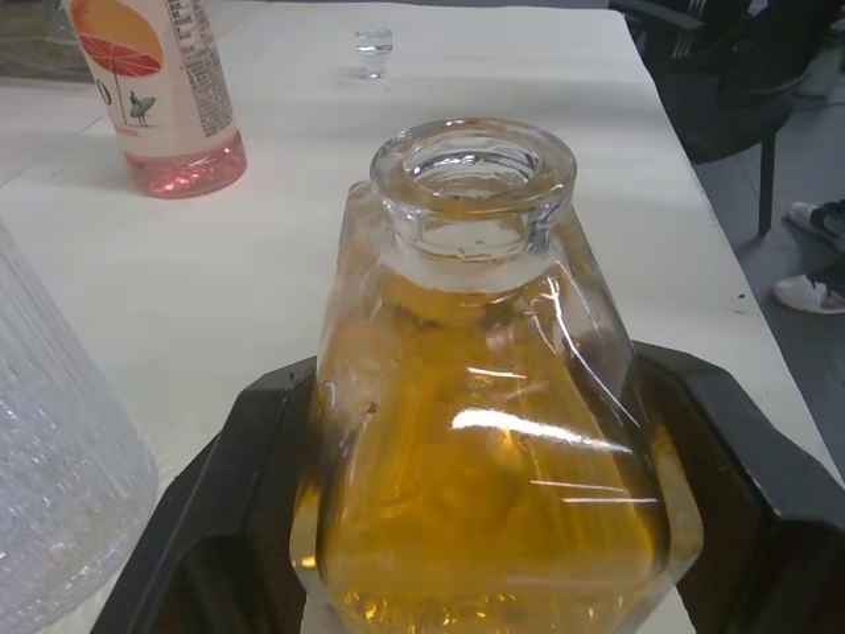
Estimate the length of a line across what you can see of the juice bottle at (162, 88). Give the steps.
Real size ~ 5.8 cm
Edge pixels: (106, 104), (222, 73)
Size in pixels = sqrt((222 - 106)**2 + (104 - 73)**2) = 120 px
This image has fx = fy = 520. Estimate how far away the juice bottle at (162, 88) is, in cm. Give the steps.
Depth = focal length * real size / size in pixels = 520 * 5.8 / 120 = 25.1 cm
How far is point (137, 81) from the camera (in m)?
0.238
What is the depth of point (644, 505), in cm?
6.4
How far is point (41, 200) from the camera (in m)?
0.284
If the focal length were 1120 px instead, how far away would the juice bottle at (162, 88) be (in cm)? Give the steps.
Depth = focal length * real size / size in pixels = 1120 * 5.8 / 120 = 54.1 cm
